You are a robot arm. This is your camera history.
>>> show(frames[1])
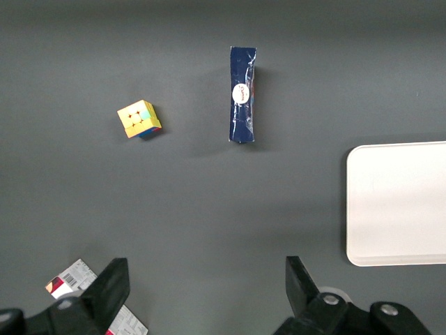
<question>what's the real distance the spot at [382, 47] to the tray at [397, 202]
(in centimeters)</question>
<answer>31.5</answer>
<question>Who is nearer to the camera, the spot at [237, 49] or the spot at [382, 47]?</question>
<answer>spot at [237, 49]</answer>
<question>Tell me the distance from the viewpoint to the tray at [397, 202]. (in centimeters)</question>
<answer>56.8</answer>
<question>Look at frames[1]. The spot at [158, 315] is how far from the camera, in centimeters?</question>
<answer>63.3</answer>
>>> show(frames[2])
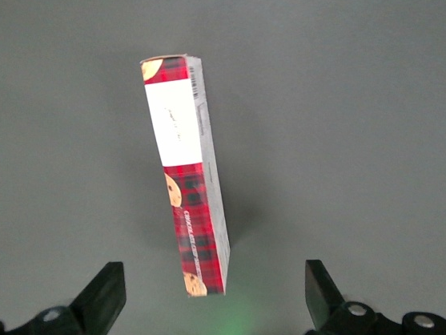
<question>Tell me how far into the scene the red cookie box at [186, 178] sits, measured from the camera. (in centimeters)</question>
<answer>29.4</answer>
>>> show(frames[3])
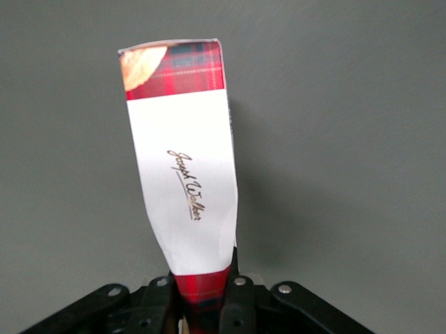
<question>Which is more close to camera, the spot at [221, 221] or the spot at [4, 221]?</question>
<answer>spot at [221, 221]</answer>
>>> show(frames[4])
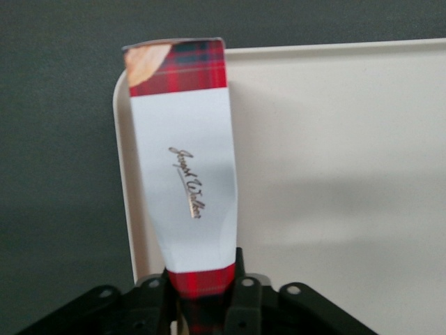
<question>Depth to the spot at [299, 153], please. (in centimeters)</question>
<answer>20.3</answer>
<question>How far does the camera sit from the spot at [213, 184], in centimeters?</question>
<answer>11.3</answer>
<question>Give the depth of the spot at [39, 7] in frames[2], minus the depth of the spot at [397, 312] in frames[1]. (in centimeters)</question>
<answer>26.0</answer>
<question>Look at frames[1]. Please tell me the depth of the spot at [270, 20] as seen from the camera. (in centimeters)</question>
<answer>52.2</answer>
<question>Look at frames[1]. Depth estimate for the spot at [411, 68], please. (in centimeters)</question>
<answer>53.4</answer>
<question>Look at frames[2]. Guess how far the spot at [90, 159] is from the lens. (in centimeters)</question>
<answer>40.3</answer>
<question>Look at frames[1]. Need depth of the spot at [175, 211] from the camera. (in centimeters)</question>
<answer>59.4</answer>
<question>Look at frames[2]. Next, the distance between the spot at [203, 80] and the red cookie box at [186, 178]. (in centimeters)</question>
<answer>12.7</answer>
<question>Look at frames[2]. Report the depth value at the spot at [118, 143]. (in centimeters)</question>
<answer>39.2</answer>
